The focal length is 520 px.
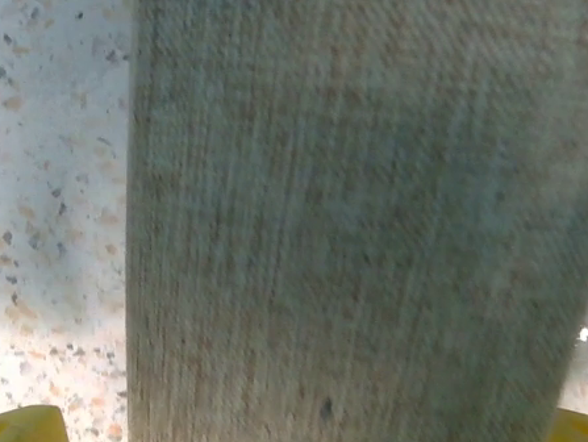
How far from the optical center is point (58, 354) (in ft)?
0.359

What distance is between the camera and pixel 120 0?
87 millimetres

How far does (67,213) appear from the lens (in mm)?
99

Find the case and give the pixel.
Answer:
(366, 208)

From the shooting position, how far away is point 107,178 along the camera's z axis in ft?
0.317

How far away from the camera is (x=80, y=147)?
0.312ft

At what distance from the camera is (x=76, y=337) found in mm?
108

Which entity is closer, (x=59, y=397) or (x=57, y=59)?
(x=57, y=59)

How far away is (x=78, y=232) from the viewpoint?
0.100 m

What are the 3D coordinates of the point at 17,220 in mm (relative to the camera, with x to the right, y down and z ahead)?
(-55, 0, 101)

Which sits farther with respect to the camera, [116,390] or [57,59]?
[116,390]

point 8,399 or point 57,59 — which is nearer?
point 57,59

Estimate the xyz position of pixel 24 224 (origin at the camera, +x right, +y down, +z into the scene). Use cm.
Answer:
(-5.4, 0.1, 10.1)

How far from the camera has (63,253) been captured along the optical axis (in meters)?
0.102

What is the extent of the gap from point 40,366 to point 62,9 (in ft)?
0.243

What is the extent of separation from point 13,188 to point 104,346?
37 mm

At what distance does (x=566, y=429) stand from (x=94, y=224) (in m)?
0.089
